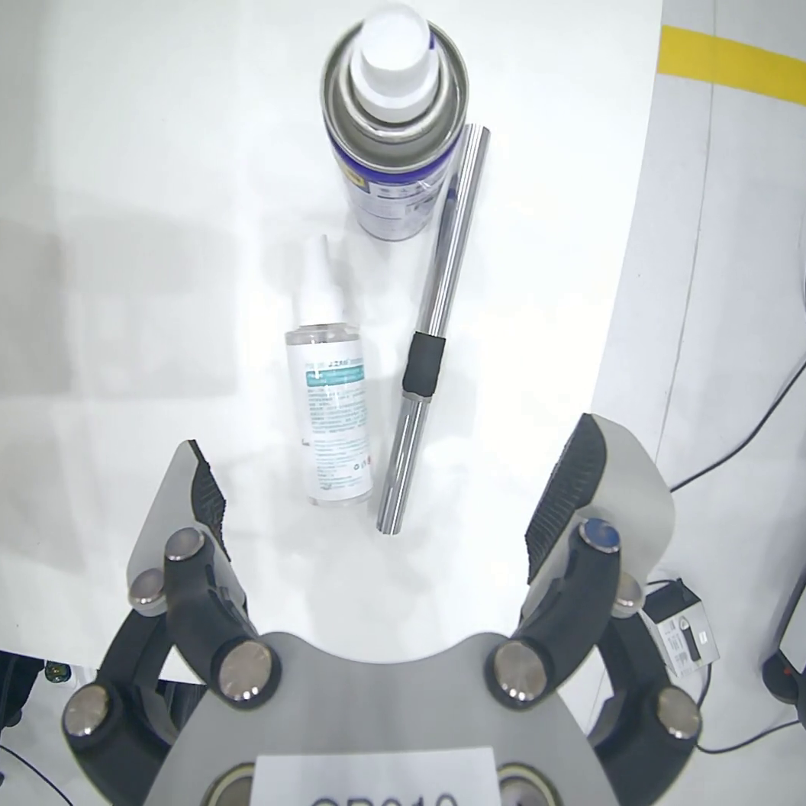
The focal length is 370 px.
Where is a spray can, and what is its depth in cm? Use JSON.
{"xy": [396, 130], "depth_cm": 10.7}
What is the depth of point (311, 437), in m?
0.20
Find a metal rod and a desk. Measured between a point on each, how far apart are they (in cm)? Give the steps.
Metal rod: at (427, 344), depth ≈ 20.1 cm
Desk: at (114, 191), depth ≈ 19.7 cm
Offset in the image plane ≈ 19.6 cm
Depth offset = 20.1 − 19.7 = 0.4 cm
Total distance = √(offset in the image plane² + depth offset²) = √(19.6² + 0.4²) = 19.6 cm
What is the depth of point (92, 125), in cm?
18.8
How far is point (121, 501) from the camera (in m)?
0.24
